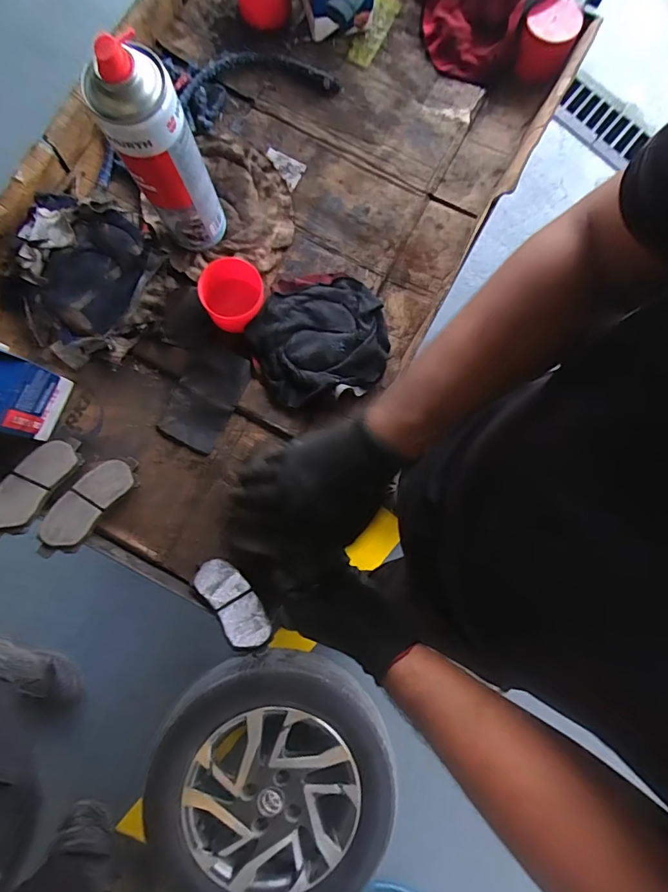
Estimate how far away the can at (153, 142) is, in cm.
43.1
